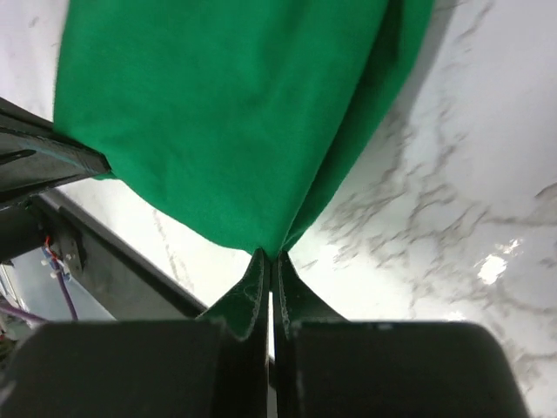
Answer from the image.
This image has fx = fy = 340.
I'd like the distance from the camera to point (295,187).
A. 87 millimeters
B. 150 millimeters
B. 150 millimeters

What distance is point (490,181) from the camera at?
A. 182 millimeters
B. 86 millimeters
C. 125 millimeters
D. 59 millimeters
C. 125 millimeters

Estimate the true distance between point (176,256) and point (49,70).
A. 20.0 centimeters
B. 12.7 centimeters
A. 20.0 centimeters

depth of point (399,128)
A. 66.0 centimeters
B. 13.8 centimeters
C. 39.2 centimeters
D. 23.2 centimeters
B. 13.8 centimeters

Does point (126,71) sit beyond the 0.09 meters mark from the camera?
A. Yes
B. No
A. Yes

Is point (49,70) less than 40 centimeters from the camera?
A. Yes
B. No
A. Yes

